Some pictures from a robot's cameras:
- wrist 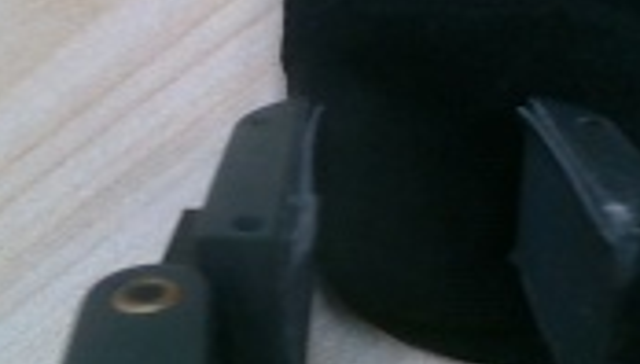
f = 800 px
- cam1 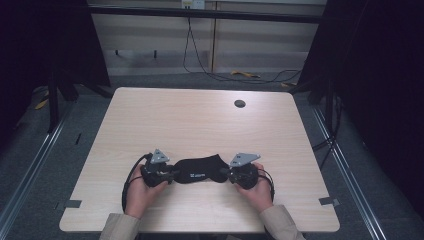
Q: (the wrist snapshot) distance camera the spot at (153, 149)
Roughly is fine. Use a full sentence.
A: Seen from the camera, the spot at (153, 149) lies at a depth of 5 inches.
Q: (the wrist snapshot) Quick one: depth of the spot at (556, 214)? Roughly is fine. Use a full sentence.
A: The spot at (556, 214) has a depth from the camera of 3 inches.
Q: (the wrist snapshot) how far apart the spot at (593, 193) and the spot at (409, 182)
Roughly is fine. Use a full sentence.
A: The real-world distance between the spot at (593, 193) and the spot at (409, 182) is approximately 1 inch.
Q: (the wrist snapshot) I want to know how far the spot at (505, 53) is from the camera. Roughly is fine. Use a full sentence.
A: The spot at (505, 53) sits 4 inches from the camera.
